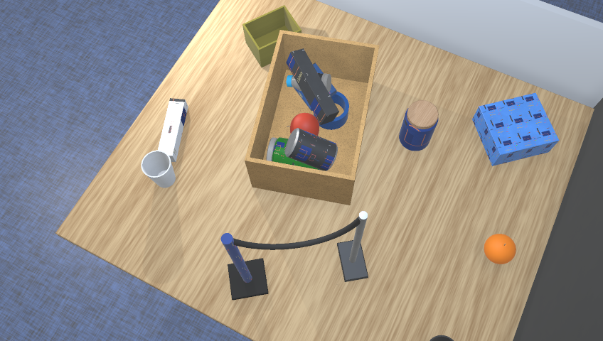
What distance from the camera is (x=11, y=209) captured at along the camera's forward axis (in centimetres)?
209.4

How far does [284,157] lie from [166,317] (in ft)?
2.846

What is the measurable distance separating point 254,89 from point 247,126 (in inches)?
4.67

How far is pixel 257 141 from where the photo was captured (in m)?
1.361

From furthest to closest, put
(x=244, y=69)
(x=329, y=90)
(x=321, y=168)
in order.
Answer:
(x=244, y=69) > (x=329, y=90) > (x=321, y=168)

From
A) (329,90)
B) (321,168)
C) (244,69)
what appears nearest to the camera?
(321,168)

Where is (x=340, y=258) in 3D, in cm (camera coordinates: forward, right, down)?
(135.8, 9.5, 21.5)

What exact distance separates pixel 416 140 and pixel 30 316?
146.4 cm

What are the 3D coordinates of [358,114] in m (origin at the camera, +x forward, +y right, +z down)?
(1.526, 0.156, -0.154)

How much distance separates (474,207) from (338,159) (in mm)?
370

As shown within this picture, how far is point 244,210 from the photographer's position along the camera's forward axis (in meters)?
1.427

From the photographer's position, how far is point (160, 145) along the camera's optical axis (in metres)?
1.461

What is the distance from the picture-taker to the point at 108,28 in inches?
95.24

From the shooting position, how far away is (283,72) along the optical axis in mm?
1551

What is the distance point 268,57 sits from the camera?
5.153 ft

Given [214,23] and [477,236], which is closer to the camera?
[477,236]

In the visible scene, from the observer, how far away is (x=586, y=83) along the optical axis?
1.483 m

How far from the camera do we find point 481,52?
1573 mm

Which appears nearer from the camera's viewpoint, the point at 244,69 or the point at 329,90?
the point at 329,90

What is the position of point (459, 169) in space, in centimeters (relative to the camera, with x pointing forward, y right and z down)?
(145.7, 41.6, -0.3)

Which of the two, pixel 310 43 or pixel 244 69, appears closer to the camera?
pixel 310 43

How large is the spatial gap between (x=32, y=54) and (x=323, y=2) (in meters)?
1.387

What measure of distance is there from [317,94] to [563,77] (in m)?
0.692
